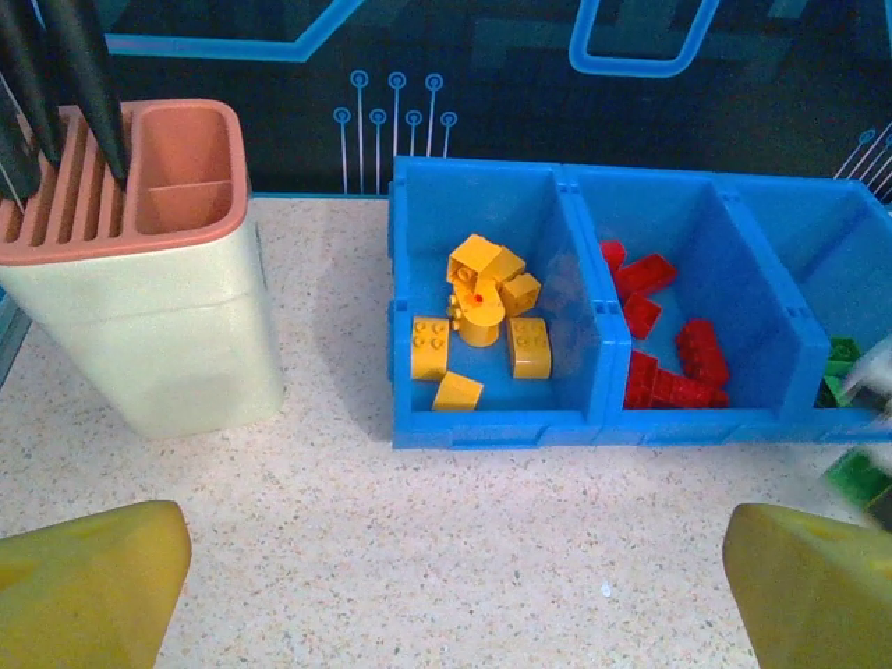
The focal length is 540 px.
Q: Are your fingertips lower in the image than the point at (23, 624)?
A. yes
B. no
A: B
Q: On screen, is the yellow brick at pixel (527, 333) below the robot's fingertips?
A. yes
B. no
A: B
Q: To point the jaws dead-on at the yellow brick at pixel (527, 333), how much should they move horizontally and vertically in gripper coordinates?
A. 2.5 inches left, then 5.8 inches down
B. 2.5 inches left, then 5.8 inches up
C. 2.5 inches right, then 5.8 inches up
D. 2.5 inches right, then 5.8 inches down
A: D
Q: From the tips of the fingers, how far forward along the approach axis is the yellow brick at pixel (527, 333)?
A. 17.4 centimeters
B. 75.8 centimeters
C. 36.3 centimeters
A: C
